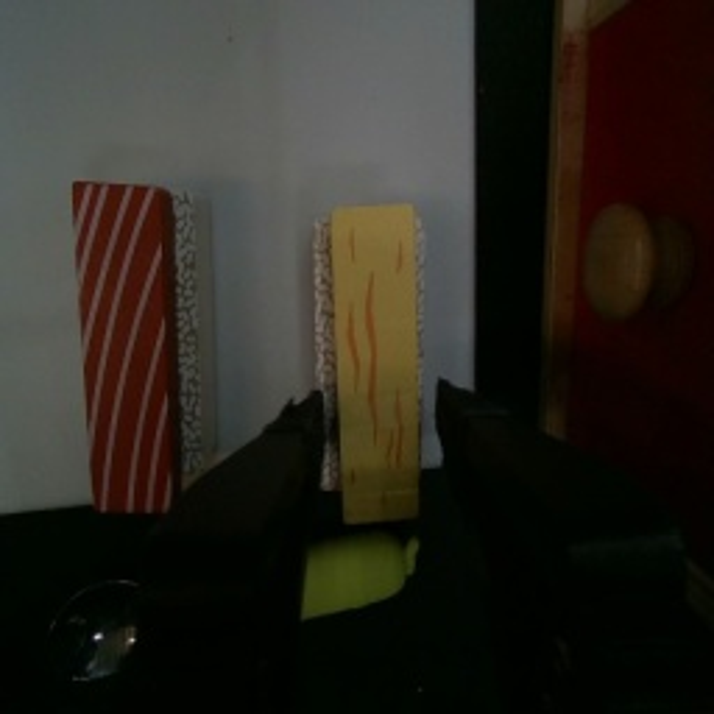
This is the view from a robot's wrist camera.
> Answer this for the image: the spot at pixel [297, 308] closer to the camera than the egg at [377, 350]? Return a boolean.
False
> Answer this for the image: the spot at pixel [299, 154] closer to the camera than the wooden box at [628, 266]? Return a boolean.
False
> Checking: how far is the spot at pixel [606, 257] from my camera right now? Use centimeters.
13.2
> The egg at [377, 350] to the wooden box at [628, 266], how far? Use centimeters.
7.5
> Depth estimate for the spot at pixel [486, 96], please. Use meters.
0.165
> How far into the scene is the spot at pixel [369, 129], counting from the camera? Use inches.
6.4
